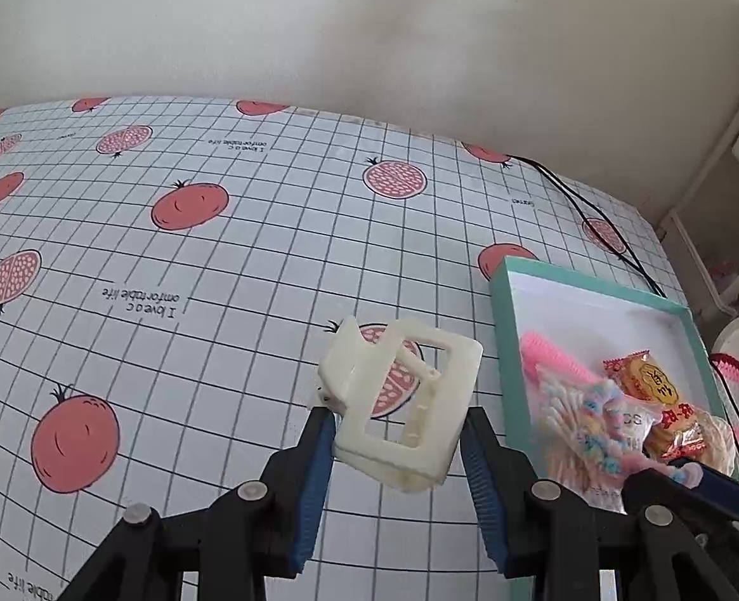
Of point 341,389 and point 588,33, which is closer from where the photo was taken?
point 341,389

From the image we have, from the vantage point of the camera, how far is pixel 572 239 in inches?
15.04

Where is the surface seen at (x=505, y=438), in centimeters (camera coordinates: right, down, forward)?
(8.7, 8.8, 22.9)

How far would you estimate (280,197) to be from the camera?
33.5 centimetres

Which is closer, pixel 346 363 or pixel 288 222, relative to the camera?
pixel 346 363

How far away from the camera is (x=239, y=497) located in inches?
3.00

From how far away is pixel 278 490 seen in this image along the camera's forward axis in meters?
0.081

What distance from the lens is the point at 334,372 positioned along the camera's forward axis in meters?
0.115

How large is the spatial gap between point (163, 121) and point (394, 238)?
0.333m

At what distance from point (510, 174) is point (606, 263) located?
0.516ft

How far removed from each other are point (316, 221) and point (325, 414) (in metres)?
0.237

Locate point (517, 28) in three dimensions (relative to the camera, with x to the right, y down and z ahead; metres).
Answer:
(0.180, -0.348, 0.381)

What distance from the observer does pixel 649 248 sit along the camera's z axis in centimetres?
41.6

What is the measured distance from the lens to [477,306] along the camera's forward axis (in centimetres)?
29.5

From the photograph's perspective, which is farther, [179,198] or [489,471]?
[179,198]

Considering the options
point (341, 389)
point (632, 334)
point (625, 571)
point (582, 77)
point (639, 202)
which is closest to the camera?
point (625, 571)

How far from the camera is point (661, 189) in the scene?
48.9 cm

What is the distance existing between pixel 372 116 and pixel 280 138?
16.8 centimetres

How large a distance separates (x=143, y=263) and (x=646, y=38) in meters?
0.628

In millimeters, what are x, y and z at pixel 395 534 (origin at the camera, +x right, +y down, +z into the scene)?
(13, 126, 184)

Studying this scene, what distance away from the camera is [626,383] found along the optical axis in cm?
24.7

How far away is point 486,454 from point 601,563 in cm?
4.1

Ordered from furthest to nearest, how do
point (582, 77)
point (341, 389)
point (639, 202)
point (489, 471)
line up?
point (639, 202) → point (582, 77) → point (341, 389) → point (489, 471)
